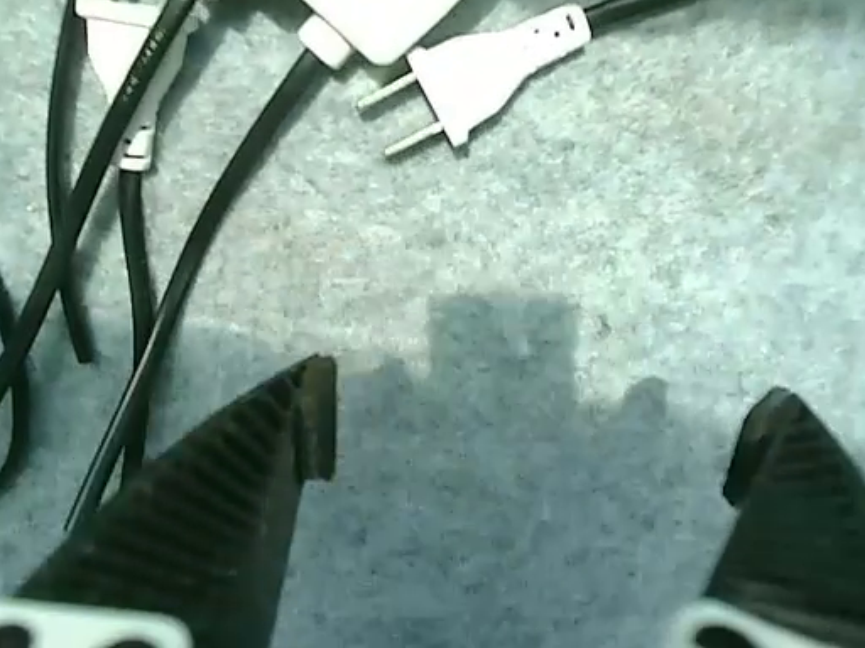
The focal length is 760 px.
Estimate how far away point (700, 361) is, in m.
0.20
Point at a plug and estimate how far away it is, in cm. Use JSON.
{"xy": [489, 75], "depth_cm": 17.1}
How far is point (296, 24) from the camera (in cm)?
17.3
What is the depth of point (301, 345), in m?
0.20
